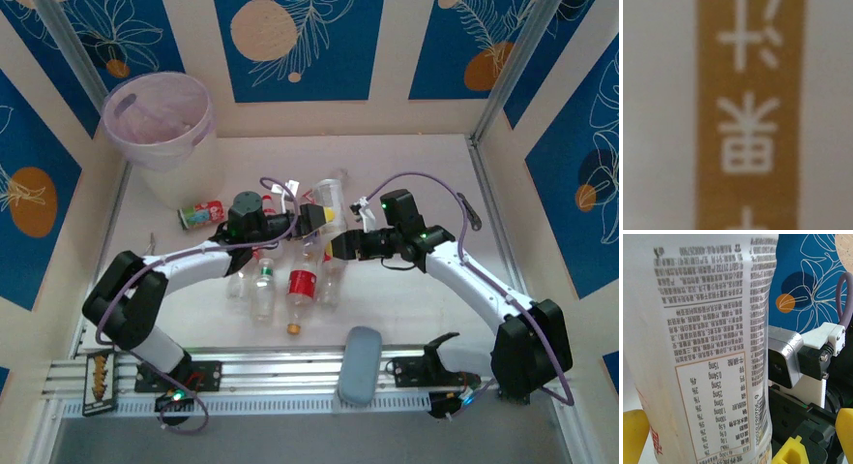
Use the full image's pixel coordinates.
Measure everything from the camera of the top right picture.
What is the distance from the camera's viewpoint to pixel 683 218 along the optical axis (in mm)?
48

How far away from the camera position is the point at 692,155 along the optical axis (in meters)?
0.048

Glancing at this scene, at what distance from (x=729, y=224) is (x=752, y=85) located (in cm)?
1.5

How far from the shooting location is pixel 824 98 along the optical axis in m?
0.050

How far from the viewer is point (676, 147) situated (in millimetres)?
48

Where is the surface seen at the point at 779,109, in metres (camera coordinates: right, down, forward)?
(0.004, -0.001, 0.049)

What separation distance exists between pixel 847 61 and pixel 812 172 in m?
0.012

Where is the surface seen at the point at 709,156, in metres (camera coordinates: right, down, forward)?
(-0.003, 0.004, 0.048)

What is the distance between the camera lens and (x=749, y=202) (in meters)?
0.049

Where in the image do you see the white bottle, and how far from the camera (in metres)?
(712, 116), 0.048 metres

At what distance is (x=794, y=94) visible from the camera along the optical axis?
0.162ft

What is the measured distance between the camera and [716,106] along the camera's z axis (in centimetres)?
4.8

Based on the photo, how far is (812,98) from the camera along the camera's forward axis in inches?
1.97
